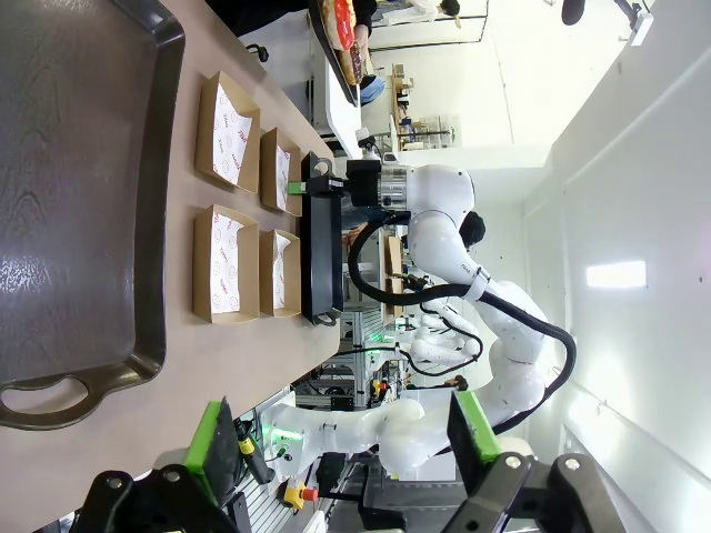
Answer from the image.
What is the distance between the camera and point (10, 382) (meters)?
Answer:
0.21 meters
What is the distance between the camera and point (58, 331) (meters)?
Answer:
0.26 meters
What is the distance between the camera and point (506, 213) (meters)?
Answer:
4.81 meters
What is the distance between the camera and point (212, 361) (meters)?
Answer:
0.51 meters
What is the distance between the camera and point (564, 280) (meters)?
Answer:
3.86 meters
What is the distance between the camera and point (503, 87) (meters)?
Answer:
4.40 meters
